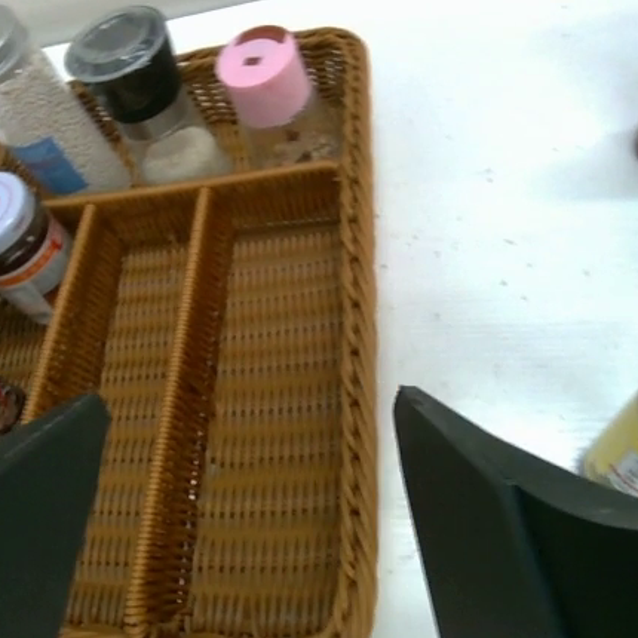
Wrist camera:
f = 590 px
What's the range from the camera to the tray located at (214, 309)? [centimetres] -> Its depth is about 36 cm.
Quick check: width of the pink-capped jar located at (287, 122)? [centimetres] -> About 5 cm.
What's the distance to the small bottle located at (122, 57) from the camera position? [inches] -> Around 13 in.
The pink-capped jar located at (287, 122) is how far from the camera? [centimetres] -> That's 34 cm.
